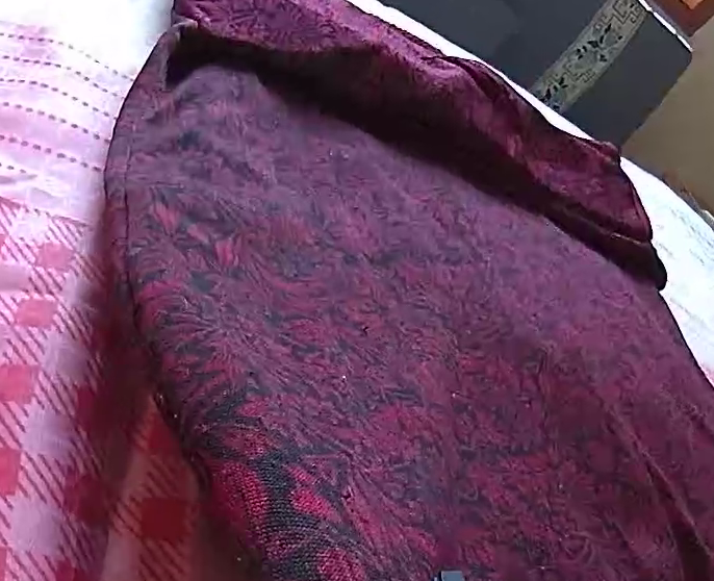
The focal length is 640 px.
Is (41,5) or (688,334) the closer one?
(41,5)

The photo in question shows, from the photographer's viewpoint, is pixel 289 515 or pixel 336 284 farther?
pixel 336 284

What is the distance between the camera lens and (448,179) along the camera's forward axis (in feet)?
1.281

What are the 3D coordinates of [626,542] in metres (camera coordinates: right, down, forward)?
(0.115, 0.105, 0.240)

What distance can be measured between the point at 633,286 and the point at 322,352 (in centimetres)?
32.4

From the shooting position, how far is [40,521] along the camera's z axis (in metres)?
0.146

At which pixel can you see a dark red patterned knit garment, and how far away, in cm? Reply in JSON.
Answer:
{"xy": [396, 298], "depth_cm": 26.7}

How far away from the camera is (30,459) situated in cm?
15.6

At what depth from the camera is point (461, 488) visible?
0.696ft

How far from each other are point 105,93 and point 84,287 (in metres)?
0.130

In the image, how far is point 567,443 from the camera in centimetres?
26.5

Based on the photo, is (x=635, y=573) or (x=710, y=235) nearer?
(x=635, y=573)

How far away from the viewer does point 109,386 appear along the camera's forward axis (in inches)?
7.31

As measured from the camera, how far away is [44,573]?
0.451 feet

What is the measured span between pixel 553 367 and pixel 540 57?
4.358ft

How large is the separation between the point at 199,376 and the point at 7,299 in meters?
0.104

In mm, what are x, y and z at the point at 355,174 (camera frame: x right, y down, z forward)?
(-1, -60, 326)

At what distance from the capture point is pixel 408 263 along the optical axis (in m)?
0.295
